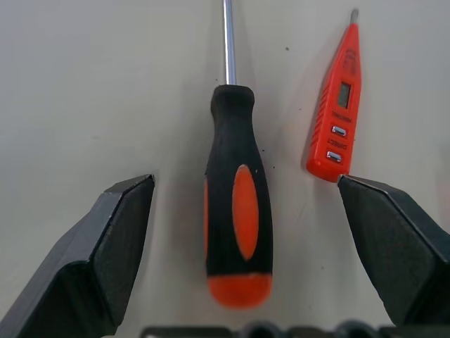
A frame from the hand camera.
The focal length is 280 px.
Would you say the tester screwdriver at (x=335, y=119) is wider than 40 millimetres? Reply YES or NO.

NO

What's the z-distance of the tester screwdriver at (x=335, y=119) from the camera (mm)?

About 117 millimetres

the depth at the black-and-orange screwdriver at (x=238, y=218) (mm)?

About 86 millimetres

